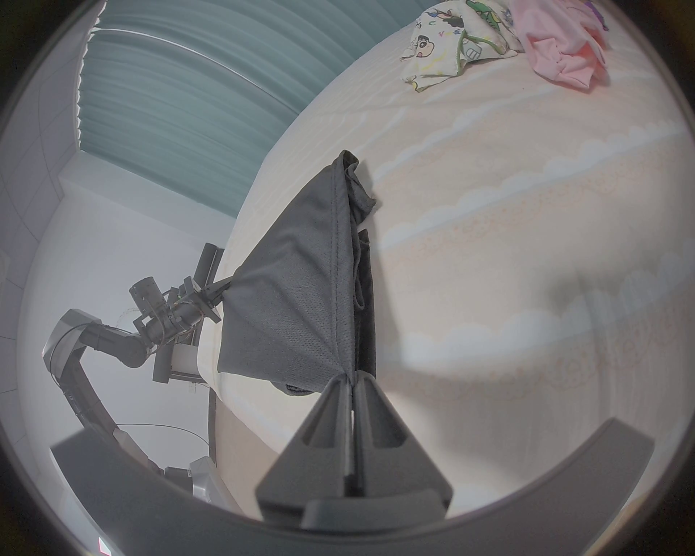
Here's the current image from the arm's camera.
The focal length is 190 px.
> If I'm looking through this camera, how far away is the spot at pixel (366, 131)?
8.3 in
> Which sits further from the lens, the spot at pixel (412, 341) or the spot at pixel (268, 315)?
the spot at pixel (268, 315)
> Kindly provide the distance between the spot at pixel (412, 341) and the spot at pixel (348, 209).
4.1 in
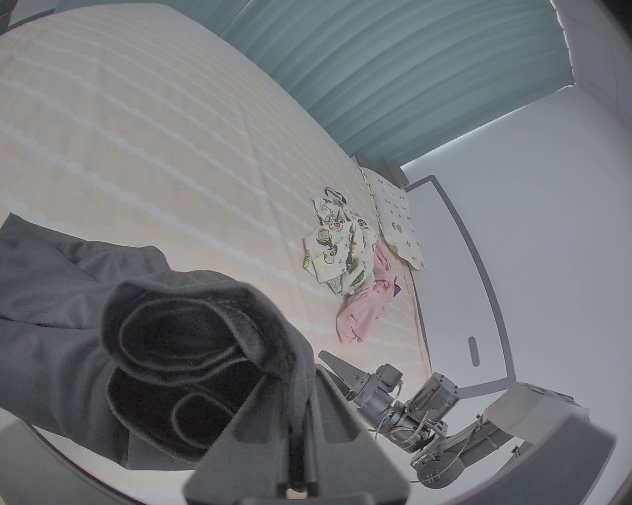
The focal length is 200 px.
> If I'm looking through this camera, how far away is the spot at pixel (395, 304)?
31.4 in
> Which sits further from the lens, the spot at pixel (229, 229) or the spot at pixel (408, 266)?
the spot at pixel (408, 266)
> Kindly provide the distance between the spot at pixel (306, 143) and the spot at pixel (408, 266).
37.6 in
